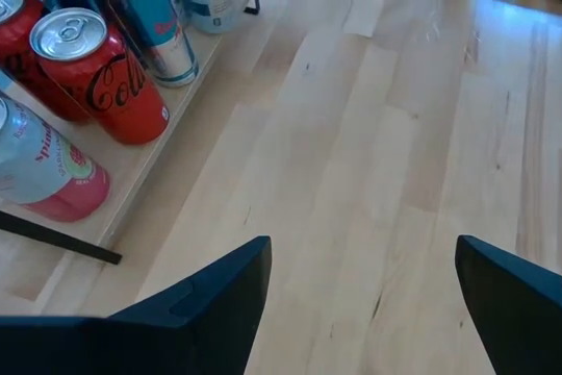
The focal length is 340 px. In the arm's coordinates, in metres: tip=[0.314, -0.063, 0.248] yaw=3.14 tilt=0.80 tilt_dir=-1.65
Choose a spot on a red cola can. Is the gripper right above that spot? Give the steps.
Red cola can: pixel (15, 47)
Where the gripper would land: (321, 319)
Error right in the picture ~ -0.258 m
Error up in the picture ~ 0.194 m
Picture right, in the arm's axes = (cos(yaw), sin(yaw)) = (cos(3.14), sin(3.14)) = (-1.000, 0.002)
Picture up, in the arm's axes = (-sin(yaw), cos(yaw)) = (-0.002, -1.000)
Move = error right * picture right + error up * picture up = -0.258 * (-1.000, 0.002) + 0.194 * (-0.002, -1.000) = (0.258, -0.195) m
New position = tip + move = (0.314, -0.063) + (0.258, -0.195) = (0.572, -0.258) m
Length of the move = sqrt(0.258**2 + (-0.195)**2) = 0.323 m
Lined up (within 0.02 m)? 0.323 >= 0.02, so no
